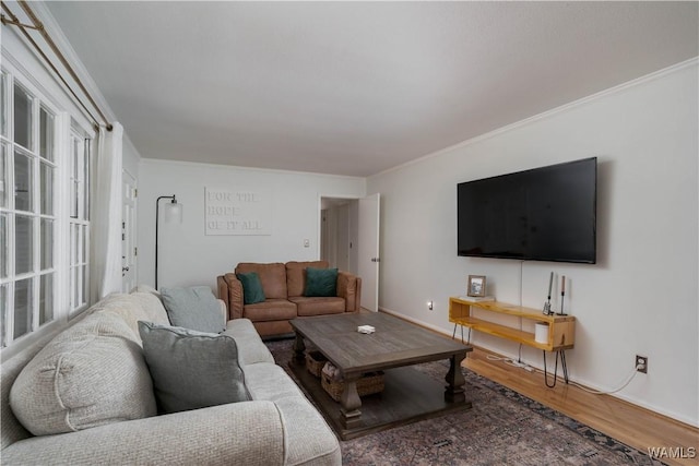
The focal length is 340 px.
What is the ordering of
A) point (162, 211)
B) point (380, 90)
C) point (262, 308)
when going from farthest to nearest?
point (162, 211) → point (262, 308) → point (380, 90)

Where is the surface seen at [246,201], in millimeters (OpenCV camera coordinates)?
(-1657, -508, 5527)

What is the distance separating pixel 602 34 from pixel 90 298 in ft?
12.1

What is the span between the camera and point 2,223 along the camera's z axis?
145 cm

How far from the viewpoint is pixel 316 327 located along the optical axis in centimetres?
291

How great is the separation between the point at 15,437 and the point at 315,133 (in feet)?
10.7

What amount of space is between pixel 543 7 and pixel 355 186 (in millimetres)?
4793

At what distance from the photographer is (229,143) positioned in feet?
13.6

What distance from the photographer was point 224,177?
5.41m

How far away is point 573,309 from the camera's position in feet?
9.61

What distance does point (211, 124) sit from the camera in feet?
11.4

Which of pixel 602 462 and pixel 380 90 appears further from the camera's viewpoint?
pixel 380 90

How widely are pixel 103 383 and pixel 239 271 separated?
3.66m

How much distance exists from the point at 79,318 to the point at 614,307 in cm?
353

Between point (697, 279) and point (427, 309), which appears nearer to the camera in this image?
point (697, 279)

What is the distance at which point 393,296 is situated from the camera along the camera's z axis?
18.3 ft

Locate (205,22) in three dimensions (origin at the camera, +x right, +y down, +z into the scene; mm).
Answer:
(-760, -1115, 1821)

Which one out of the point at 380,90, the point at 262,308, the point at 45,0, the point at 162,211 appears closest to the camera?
the point at 45,0

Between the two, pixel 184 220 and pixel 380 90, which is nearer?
pixel 380 90

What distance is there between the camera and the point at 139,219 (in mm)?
4906

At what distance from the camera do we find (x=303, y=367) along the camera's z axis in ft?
10.3

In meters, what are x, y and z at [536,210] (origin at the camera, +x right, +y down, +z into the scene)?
(1.69, -0.21, 3.10)

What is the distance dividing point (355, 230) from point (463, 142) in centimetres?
329
